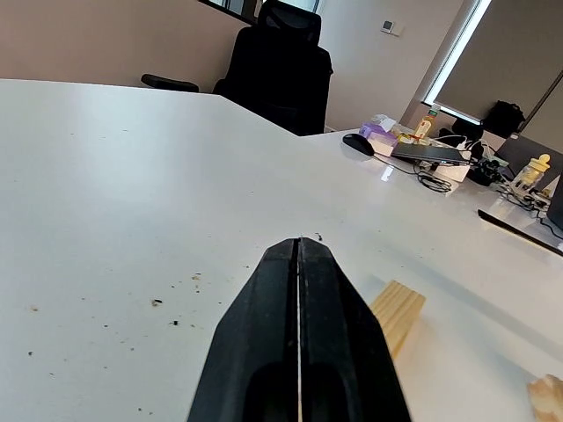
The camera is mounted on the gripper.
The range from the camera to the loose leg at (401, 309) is 225 mm.
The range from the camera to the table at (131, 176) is 279 mm.
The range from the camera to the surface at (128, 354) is 145 mm.
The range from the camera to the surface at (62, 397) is 121 mm.
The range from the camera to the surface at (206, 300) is 190 mm.
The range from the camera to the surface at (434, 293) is 300 mm.
